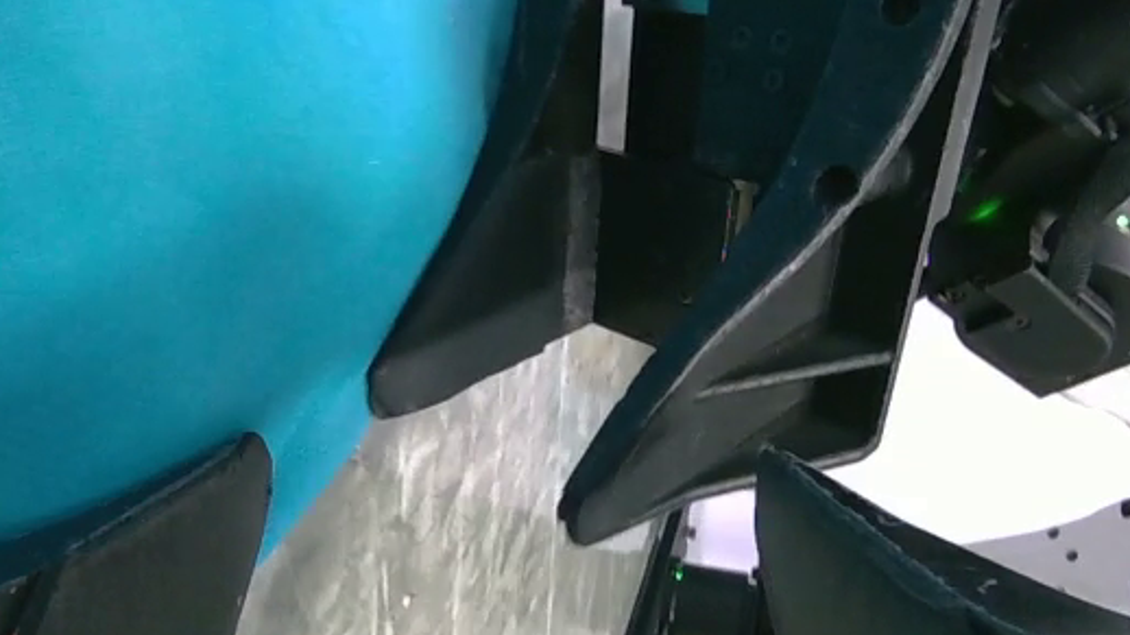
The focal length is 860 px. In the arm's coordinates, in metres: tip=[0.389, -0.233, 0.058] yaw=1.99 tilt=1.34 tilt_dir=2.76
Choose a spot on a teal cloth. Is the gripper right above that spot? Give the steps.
Teal cloth: at (173, 75)
Going straight down, the gripper lands at: (288, 443)
Gap right in the image ≈ -0.034 m
Gap up in the image ≈ 0.061 m
Image right, in the arm's axes = (cos(yaw), sin(yaw)) = (cos(1.99), sin(1.99)) = (-0.407, 0.913)
Image up, in the arm's axes = (-sin(yaw), cos(yaw)) = (-0.913, -0.407)
Move = gap right × image right + gap up × image up = -0.034 × (-0.407, 0.913) + 0.061 × (-0.913, -0.407) = (-0.042, -0.056) m
Goal = tip + move = (0.389, -0.233) + (-0.042, -0.056) = (0.347, -0.289) m
Distance to move = √((-0.042)² + (-0.056)²) = 0.070 m
Lined up (within 0.02 m)? 0.070 ≥ 0.02, so no
